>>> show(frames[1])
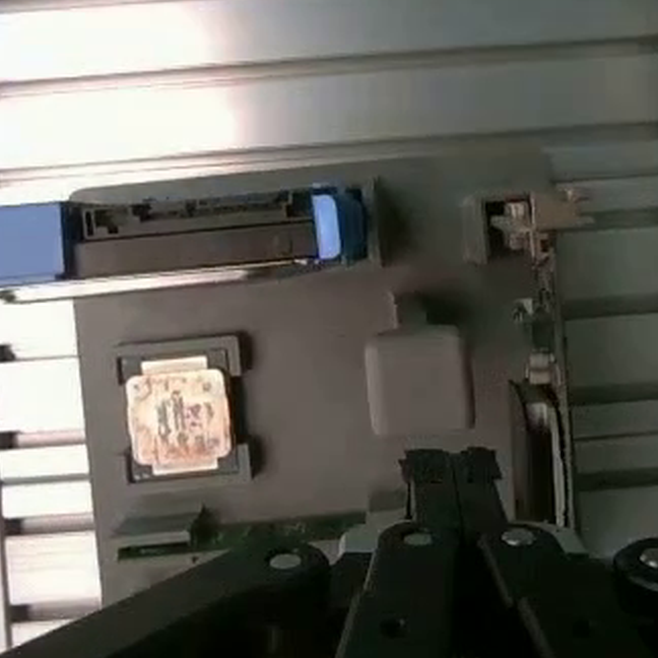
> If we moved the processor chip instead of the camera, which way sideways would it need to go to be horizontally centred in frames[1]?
right
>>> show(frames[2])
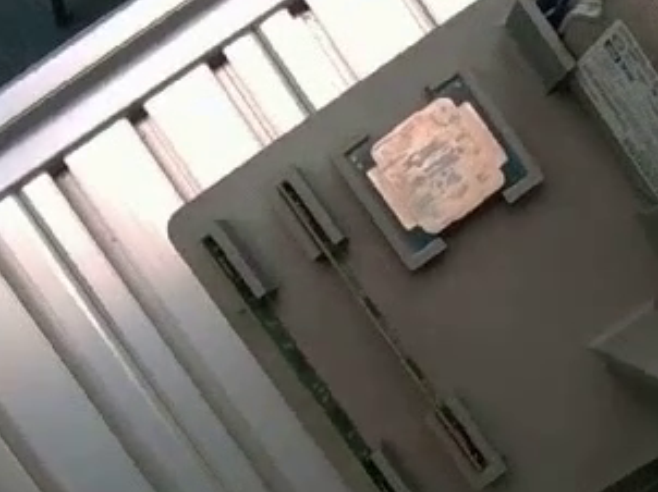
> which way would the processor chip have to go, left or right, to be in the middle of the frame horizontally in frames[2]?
left
